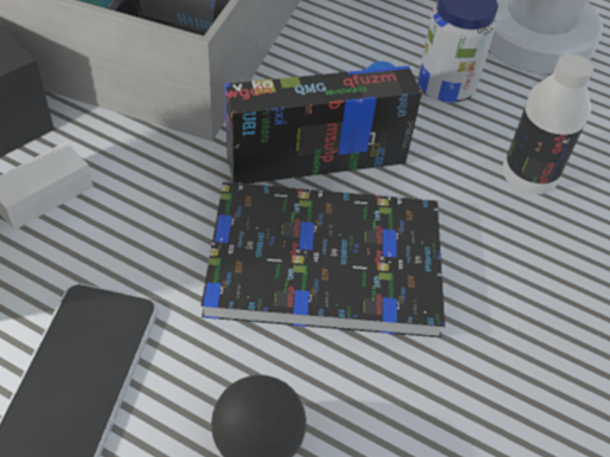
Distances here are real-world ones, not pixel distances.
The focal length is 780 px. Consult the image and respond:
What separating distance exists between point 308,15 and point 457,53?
21.4 centimetres

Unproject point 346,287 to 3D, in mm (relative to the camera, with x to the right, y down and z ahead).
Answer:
(34, 48, 642)

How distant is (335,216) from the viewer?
68.8cm

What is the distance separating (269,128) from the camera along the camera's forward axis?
2.224 feet

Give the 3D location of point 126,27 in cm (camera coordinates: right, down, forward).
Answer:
(-15.9, -17.8, 68.8)

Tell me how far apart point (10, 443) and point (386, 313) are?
0.970 feet

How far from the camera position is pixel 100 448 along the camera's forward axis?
0.556 m

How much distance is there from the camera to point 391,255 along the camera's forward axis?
2.182ft

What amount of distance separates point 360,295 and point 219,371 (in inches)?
5.08

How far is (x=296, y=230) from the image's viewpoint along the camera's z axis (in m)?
0.676

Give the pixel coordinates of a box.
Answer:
(320, 123)

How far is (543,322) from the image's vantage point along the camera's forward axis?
0.653 m

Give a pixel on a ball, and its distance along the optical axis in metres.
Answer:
[258,423], 0.515 metres

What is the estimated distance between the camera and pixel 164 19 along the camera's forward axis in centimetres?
84.9

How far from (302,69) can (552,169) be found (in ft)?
0.945

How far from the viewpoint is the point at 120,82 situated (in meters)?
0.744
